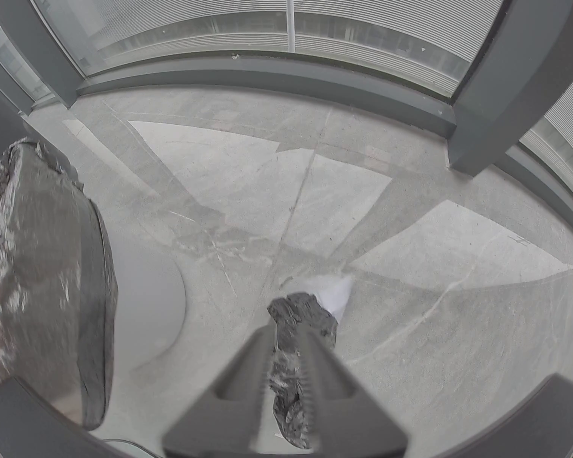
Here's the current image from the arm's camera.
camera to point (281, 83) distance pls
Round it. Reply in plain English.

The depth is 36cm.

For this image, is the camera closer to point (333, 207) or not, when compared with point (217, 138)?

yes

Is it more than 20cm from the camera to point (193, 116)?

yes

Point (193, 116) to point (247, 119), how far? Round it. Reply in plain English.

Around 13cm, point to point.

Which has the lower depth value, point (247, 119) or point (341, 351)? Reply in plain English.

The closer one is point (341, 351).

